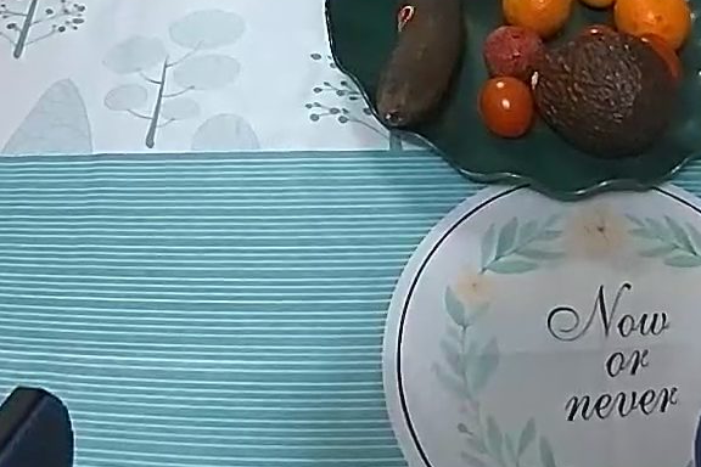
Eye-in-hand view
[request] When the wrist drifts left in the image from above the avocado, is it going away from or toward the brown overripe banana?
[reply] toward
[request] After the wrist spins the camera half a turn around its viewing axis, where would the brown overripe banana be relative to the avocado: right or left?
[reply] right
